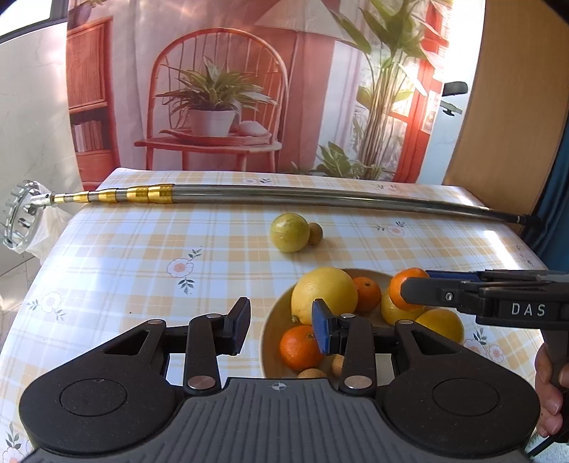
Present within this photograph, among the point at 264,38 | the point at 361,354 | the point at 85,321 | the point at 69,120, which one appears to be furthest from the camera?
the point at 69,120

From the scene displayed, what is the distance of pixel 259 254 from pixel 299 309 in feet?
0.395

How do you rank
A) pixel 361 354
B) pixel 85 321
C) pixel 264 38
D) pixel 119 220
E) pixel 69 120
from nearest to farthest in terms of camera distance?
1. pixel 361 354
2. pixel 85 321
3. pixel 119 220
4. pixel 264 38
5. pixel 69 120

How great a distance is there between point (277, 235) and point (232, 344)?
0.707ft

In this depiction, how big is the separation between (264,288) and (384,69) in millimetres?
733

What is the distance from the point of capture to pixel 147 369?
6.1 cm

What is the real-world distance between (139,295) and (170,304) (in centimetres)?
3.7

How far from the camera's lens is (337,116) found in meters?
0.728

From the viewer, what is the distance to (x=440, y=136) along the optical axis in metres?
1.017

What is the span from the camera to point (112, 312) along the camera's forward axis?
8.75 inches

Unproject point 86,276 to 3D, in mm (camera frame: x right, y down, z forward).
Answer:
(-227, 43, 250)

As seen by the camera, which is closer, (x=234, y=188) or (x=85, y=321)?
(x=85, y=321)

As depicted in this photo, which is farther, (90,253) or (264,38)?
(264,38)

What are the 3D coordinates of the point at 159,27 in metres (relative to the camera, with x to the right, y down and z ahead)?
(-0.334, -0.597, 0.505)

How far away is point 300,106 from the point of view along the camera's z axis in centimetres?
70.8

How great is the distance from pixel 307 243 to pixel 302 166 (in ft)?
1.803

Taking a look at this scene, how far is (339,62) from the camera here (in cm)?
61.8

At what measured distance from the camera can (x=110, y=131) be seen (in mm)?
678

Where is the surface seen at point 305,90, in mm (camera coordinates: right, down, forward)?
(77, -430, 676)

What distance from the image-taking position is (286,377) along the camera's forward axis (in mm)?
183

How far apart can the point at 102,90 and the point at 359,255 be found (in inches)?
33.61

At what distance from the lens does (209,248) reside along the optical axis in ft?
1.039
